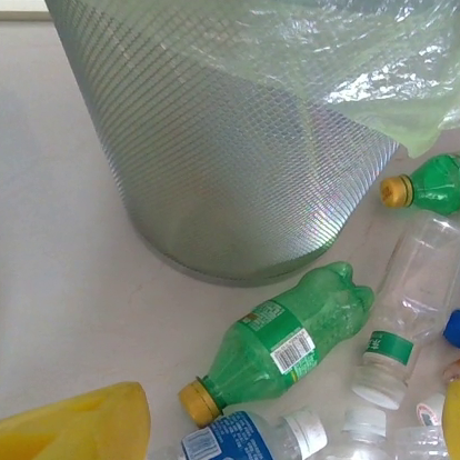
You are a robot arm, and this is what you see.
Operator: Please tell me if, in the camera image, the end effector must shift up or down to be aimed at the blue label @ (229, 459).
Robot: down
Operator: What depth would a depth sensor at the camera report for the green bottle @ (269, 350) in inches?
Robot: 11.7 inches
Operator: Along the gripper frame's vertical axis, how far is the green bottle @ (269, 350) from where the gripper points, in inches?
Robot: down by 4.8 inches
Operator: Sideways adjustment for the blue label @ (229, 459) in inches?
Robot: left by 1.5 inches
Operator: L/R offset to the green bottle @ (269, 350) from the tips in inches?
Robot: left by 0.6 inches
